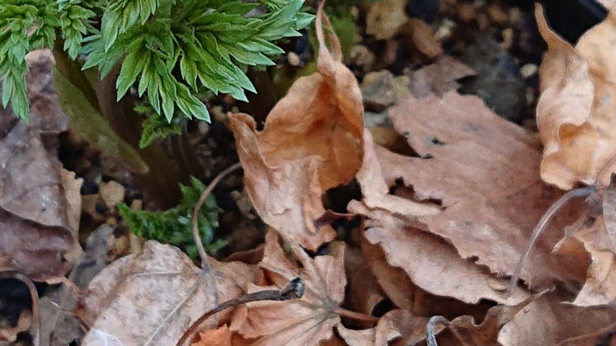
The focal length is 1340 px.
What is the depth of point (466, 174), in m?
0.19
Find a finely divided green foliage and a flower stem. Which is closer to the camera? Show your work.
Finely divided green foliage: pixel (103, 7), depth ≈ 15.0 cm
Flower stem: pixel (122, 131), depth ≈ 17.6 cm
Compare the depths: 15.0 < 17.6
Closer: finely divided green foliage
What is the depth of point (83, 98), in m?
0.17
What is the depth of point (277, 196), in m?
0.18
